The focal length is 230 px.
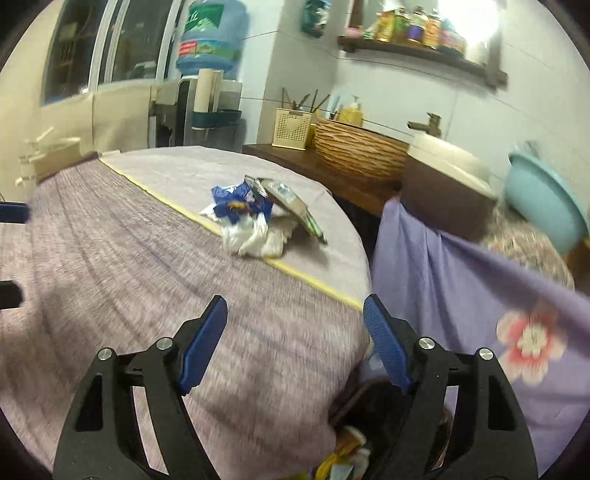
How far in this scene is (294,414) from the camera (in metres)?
0.127

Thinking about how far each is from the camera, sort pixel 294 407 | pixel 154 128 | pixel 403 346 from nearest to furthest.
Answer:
pixel 403 346
pixel 294 407
pixel 154 128

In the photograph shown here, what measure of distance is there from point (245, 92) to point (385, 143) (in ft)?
2.100

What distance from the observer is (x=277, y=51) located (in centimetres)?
64.4

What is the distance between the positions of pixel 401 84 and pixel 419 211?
676mm

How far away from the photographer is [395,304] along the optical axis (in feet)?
1.596

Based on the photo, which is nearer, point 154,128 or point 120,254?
point 120,254

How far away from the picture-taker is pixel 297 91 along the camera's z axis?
0.821m

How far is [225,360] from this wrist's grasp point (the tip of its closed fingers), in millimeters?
84

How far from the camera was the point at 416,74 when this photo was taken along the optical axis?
65.4cm

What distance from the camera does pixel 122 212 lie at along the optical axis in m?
0.280

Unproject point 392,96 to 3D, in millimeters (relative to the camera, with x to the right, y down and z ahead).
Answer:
(415, -608, 766)

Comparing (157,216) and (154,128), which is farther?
(154,128)

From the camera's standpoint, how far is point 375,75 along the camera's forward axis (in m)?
0.775

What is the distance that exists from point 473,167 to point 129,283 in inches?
23.04

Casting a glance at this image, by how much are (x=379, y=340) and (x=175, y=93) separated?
0.935 meters

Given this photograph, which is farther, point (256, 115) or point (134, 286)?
point (256, 115)

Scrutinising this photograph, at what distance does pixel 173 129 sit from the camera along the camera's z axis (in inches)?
28.43

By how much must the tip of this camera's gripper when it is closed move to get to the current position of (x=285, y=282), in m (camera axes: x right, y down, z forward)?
(-0.012, 0.010, 0.111)

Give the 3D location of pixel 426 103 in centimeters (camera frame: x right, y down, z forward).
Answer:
(52.7, -54.5, 68.5)

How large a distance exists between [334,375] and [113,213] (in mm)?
373

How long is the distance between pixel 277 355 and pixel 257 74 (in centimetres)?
93.1

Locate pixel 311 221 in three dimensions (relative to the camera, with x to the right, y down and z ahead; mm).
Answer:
(17, -19, 245)

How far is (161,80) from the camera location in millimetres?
772

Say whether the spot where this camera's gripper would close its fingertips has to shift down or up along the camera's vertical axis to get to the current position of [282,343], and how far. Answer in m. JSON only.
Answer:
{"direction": "down", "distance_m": 0.052}

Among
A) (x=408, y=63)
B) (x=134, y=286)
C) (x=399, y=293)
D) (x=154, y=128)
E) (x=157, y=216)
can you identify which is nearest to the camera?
(x=134, y=286)

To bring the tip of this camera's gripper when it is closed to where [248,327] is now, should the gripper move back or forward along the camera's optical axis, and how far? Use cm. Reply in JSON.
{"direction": "forward", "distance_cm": 5.6}
